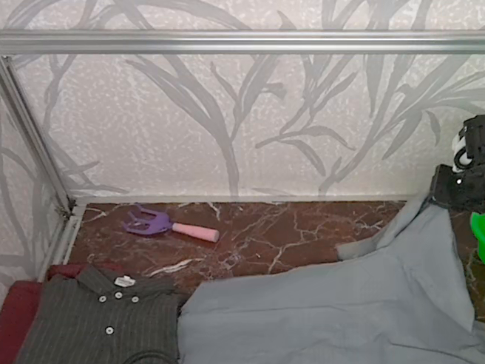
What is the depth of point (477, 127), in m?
0.83
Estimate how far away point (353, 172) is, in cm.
124.2
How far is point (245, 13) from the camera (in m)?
0.96
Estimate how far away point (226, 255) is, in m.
1.15
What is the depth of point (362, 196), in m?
1.28
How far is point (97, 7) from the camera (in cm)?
94.6
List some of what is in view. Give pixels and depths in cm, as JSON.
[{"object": "dark striped folded shirt", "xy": [92, 324], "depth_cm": 96.7}, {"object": "maroon folded shirt", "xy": [10, 319], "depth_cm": 102.1}, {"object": "purple pink toy rake", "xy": [150, 223], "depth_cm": 121.3}]
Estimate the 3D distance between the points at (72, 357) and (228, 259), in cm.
36.4
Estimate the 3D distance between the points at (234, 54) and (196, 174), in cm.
32.8
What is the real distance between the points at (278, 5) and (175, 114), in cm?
31.4
